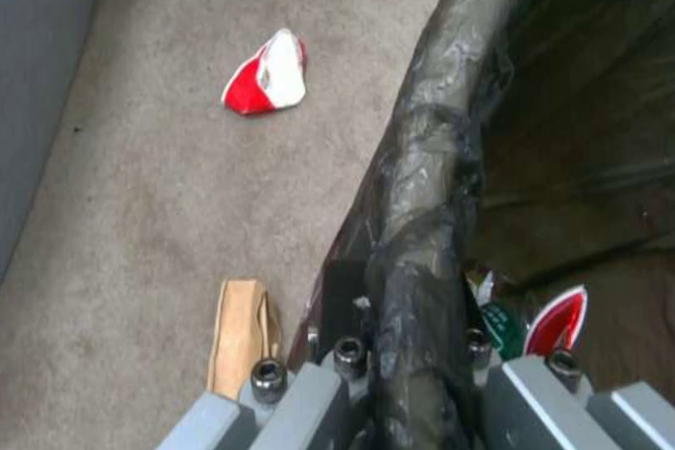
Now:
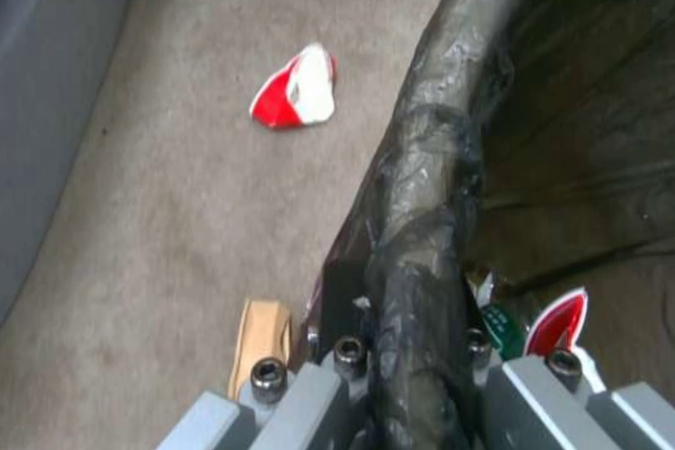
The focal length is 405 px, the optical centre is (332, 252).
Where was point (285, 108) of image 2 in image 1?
[256, 94]
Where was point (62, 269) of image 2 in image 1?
[38, 267]
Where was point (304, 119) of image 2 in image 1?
[276, 104]
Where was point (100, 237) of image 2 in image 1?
[76, 233]
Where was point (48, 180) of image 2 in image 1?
[21, 180]
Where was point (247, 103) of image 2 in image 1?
[219, 92]
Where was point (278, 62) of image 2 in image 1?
[249, 50]
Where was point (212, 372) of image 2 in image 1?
[193, 354]
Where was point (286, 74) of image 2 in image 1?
[256, 61]
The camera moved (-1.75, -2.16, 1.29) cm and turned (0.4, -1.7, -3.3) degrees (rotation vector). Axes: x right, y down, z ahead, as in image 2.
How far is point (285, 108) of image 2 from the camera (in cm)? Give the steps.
Match in image 1: (256, 94)
Lens distortion: small, but non-square pixels can throw off triangulation
Depth by eye ≈ 64.4 cm
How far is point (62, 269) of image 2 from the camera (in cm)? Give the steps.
Match in image 1: (38, 267)
Lens distortion: small
Without the rotation = (38, 267) rotated by (-0.4, 1.7, 3.3) degrees = (55, 253)
Shift in y = 253 - 269 = -16 px
Pixels from centre = 253 - 252 = 1 px
Depth = (focal length * move down - pixels from centre * move ahead) / shift = (405 * (-2.16) - 1 * 1.29) / (-16) = (-874.8 - 1.29) / (-16) = -876.09 / (-16) = 54.8 cm
